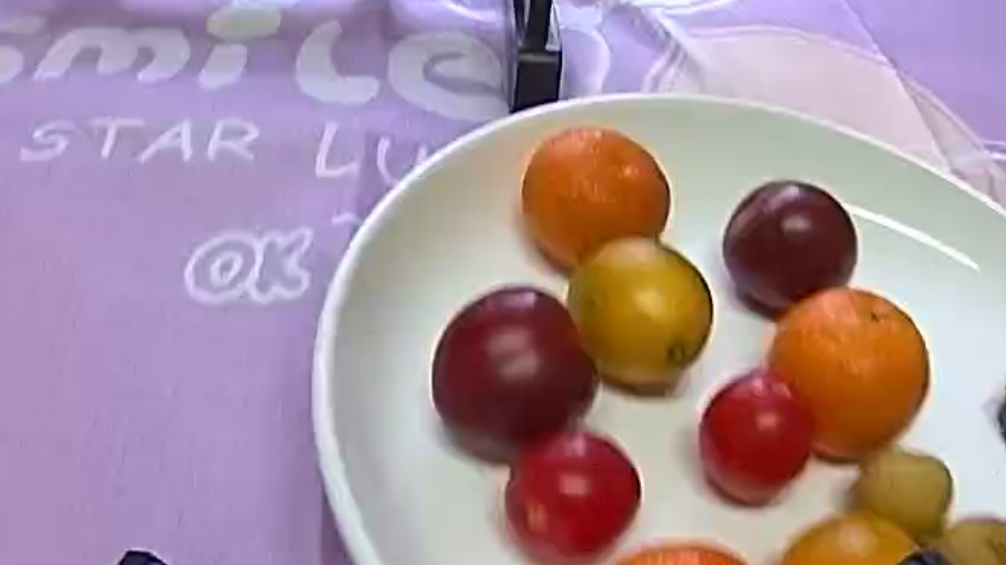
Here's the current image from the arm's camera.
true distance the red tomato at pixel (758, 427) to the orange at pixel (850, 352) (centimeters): 3
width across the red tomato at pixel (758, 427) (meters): 0.03
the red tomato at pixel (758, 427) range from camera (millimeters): 215
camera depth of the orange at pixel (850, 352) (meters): 0.23
